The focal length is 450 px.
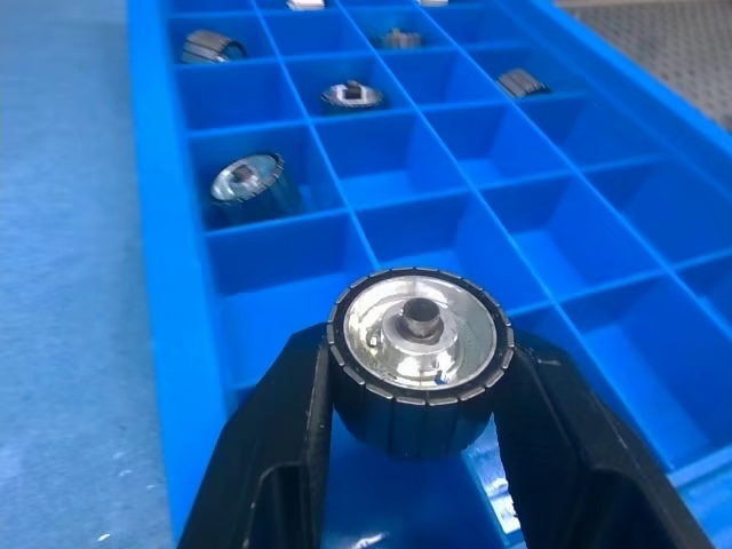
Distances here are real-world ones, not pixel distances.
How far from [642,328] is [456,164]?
94 millimetres

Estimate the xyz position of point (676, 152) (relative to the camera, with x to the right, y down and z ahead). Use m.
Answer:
(0.131, -0.055, 0.193)

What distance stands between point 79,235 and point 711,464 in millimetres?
223

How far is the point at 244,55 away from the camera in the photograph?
23.4 centimetres

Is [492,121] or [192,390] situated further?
[492,121]

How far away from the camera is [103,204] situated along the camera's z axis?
19.5cm

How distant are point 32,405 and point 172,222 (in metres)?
0.075

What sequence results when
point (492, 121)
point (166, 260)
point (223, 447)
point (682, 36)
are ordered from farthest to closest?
point (682, 36) > point (492, 121) > point (166, 260) > point (223, 447)

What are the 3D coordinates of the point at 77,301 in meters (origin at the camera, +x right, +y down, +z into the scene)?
(-0.108, 0.008, 0.164)

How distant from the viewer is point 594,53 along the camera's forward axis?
22.5 centimetres

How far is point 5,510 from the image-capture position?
12.1 cm

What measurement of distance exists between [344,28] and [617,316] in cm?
20.6

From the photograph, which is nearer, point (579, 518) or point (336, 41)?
point (579, 518)

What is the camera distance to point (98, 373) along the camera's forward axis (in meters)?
0.147

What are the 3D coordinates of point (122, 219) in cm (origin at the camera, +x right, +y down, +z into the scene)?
(-10.5, -2.6, 19.0)

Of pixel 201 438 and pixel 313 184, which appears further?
pixel 313 184

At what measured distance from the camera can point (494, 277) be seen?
16.8 cm

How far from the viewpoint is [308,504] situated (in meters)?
0.061

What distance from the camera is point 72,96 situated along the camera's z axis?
0.792 feet

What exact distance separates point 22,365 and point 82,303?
27mm

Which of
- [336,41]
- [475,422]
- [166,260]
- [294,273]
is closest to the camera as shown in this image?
[475,422]

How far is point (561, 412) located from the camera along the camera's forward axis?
6.6cm

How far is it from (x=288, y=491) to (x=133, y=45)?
8.08 inches
